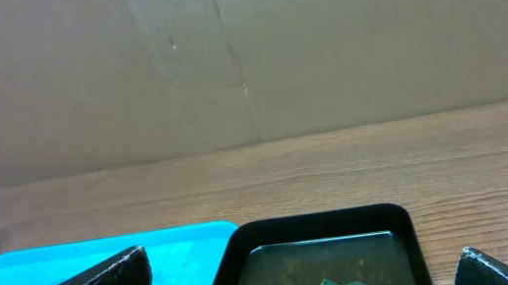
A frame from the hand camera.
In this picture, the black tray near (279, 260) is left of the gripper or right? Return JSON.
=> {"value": "left"}
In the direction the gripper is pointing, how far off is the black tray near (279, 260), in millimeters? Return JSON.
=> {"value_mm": 190}
